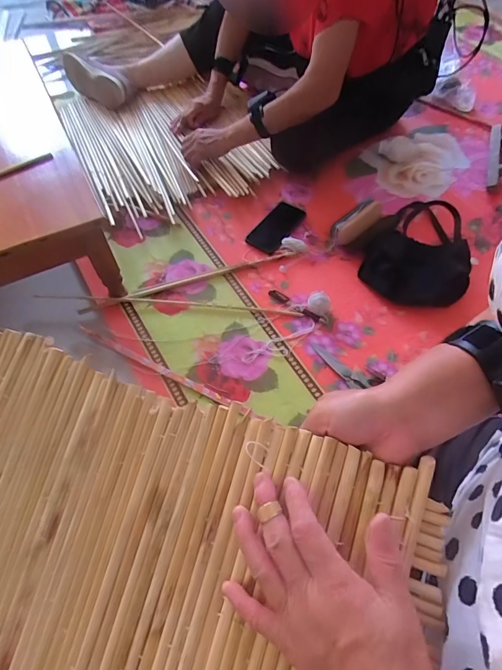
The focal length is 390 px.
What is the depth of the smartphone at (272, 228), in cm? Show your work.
Opposite edges: (297, 206), (256, 249)
Physical size across the view ≈ 14.0 cm
Size in the image = √((297 - 256)² + (249 - 206)²) = 59 px
Depth = focal length · physical size / size in the image = 390 · 14.0 / 59 = 92.5 cm
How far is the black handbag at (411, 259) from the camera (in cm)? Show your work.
Opposite edges: (358, 268), (471, 267)
Physical size across the view ≈ 25.1 cm
Size in the image = √((471 - 358)² + (268 - 267)²) = 113 px
Depth = focal length · physical size / size in the image = 390 · 25.1 / 113 = 86.6 cm
